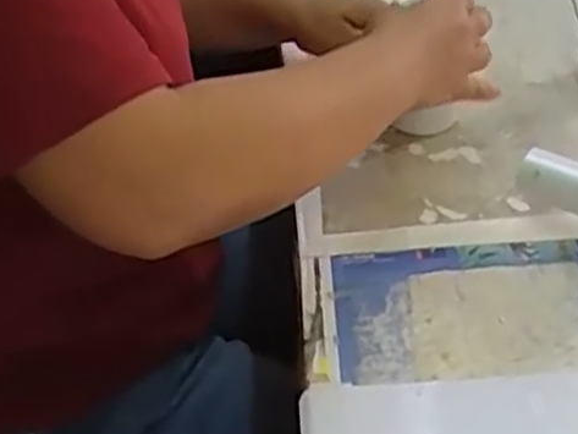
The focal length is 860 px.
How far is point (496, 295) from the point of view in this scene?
51.7 cm

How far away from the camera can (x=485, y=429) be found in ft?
1.462

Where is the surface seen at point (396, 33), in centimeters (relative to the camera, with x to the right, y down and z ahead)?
(6.8, -11.5, 53.7)

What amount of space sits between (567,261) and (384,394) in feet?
0.540

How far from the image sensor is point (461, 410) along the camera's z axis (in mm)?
456

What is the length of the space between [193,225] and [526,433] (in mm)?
204

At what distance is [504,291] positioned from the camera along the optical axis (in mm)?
520

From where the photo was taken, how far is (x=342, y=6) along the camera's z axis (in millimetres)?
668

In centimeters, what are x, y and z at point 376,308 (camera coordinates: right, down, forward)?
(5.3, 5.5, 51.1)

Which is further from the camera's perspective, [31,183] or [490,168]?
[490,168]

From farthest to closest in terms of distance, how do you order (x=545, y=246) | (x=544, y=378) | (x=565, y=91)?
(x=565, y=91), (x=545, y=246), (x=544, y=378)

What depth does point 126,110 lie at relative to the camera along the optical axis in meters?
0.398

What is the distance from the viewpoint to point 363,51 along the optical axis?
0.506 m

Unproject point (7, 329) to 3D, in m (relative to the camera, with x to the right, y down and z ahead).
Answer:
(-0.184, 0.074, 0.586)

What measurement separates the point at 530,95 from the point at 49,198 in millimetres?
425

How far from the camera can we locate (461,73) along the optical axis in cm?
58.7

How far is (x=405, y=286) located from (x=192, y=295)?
0.200 metres

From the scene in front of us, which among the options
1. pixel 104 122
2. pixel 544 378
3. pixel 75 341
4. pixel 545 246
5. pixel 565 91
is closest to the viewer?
pixel 104 122

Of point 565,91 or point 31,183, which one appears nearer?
point 31,183

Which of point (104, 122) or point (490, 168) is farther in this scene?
point (490, 168)

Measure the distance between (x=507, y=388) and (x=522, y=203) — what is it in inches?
6.41

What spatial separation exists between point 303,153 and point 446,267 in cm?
15.1

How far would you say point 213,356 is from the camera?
733 mm
